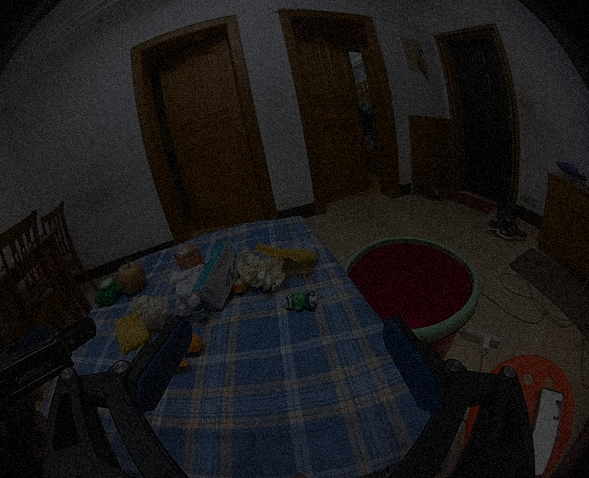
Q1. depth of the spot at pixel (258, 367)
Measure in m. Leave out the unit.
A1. 0.224

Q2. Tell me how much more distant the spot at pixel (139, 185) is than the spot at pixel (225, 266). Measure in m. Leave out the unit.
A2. 1.265

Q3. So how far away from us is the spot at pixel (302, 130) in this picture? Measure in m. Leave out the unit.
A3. 1.729

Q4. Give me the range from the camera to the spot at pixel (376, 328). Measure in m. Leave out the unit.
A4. 0.241

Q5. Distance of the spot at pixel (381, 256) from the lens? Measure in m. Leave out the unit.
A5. 0.433

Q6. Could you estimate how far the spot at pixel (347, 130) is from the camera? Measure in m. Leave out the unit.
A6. 2.150

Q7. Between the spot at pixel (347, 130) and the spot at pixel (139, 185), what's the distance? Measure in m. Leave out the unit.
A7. 2.127

